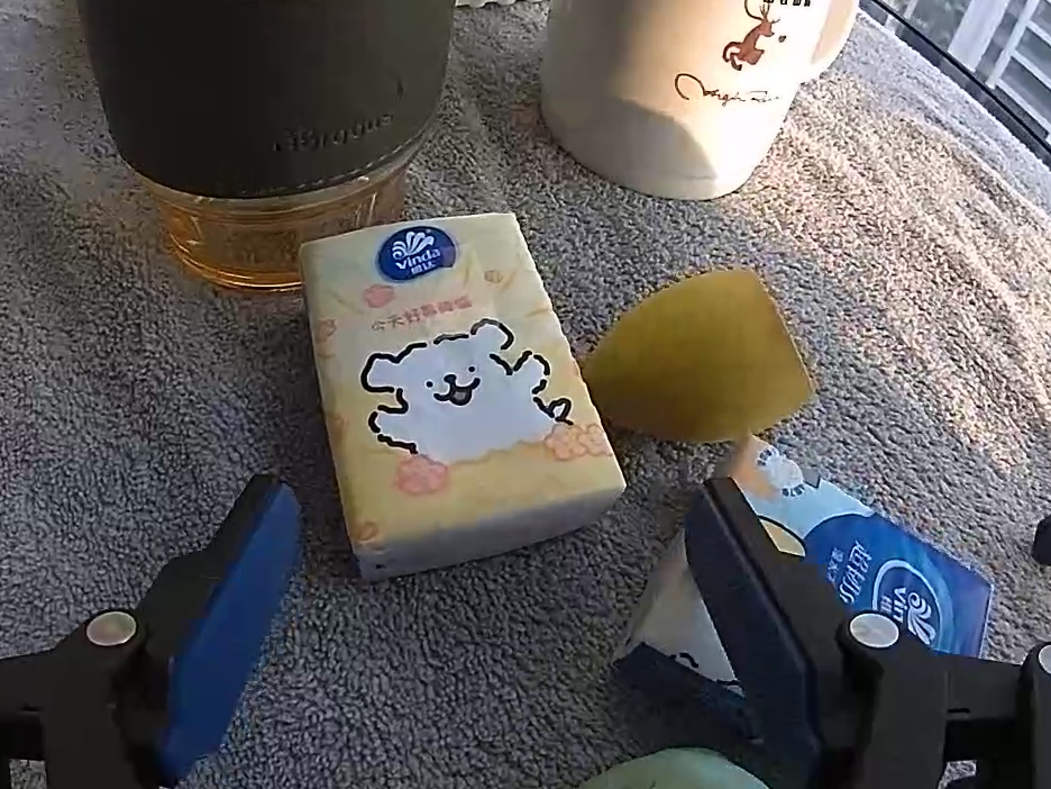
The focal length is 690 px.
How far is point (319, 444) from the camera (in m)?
0.150
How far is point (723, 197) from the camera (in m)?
0.228
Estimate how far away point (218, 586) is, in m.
0.083
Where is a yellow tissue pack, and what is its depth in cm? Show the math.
Pixel: (466, 437)
Edges: (324, 416), (573, 359)
Size in the image = sqrt((573 - 324)^2 + (416 - 359)^2) = 255 px
Actual size: about 5.1 cm
Distance = focal length * actual size / size in the image = 690 * 5.1 / 255 = 13.8 cm
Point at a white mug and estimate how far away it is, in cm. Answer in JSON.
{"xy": [691, 11], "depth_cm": 17.1}
